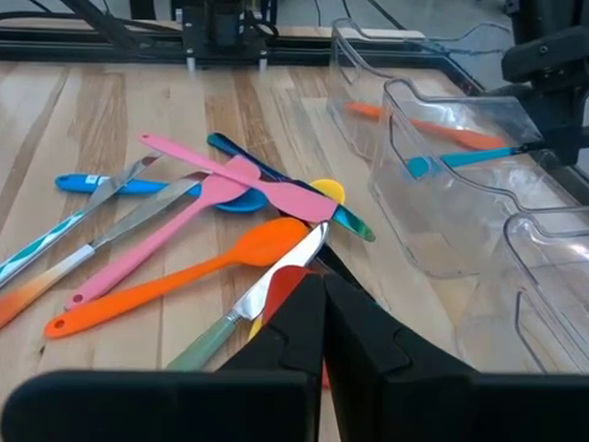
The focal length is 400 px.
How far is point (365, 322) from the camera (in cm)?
7.6
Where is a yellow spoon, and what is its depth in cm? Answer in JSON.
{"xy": [325, 188], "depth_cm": 39.8}
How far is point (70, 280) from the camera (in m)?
0.304
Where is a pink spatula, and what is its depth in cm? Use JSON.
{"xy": [230, 182], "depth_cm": 37.7}
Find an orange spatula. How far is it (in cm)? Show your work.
Location: (187, 273)
Edge pixels: (55, 338), (307, 226)
Apparent size = sqrt((307 - 55)**2 + (338 - 226)**2) = 276 px
True size ~ 20.4 cm
Distance from the camera = focal length * true size / apparent size = 400 * 20.4 / 276 = 29.6 cm
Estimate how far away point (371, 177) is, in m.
0.439
